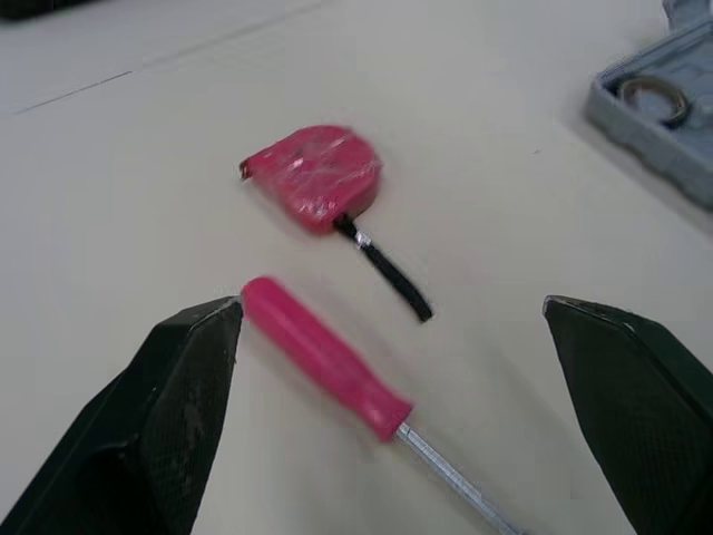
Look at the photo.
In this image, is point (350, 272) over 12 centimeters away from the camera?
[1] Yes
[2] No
1
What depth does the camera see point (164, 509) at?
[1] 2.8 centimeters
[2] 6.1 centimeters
2
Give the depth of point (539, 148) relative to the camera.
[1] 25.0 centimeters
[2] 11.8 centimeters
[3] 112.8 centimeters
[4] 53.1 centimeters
1
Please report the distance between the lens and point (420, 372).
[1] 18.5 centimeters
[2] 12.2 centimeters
1
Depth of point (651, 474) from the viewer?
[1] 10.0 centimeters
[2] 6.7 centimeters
2
